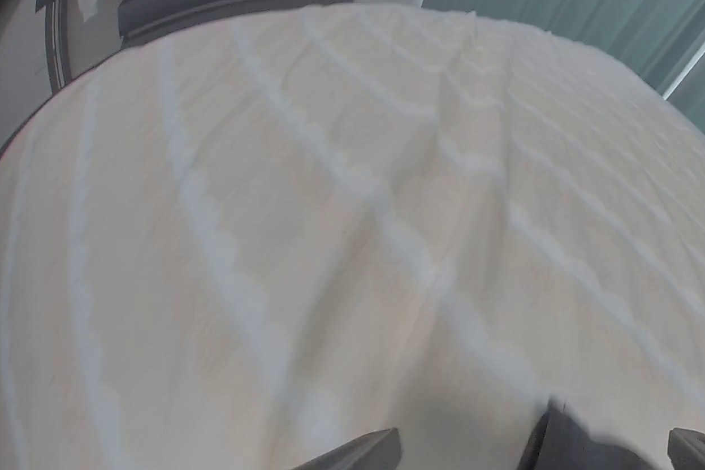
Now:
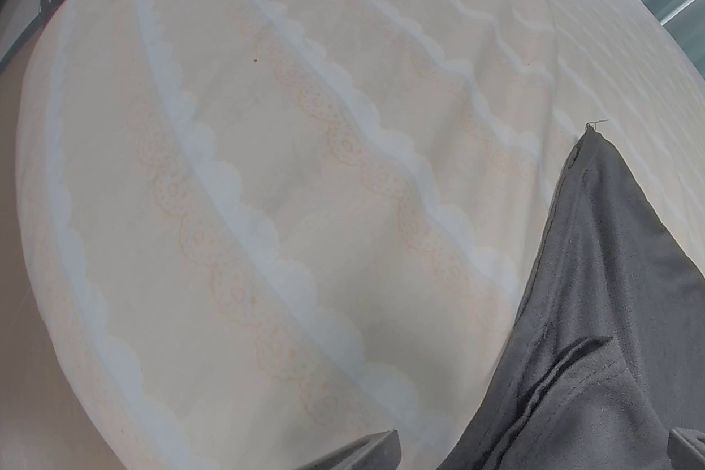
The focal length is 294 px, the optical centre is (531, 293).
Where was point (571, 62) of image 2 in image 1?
[543, 209]
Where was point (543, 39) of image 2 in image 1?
[487, 186]
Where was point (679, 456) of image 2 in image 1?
on the gripper
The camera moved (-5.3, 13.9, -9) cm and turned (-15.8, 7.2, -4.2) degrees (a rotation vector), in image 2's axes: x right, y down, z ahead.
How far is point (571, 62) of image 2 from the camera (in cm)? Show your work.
Same point in image 1: (543, 209)
Lens distortion: too large to triangulate
Estimated depth ≈ 26.5 cm
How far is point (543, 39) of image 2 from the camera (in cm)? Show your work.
Same point in image 1: (487, 186)
Lens distortion: too large to triangulate
Estimated depth ≈ 23.7 cm
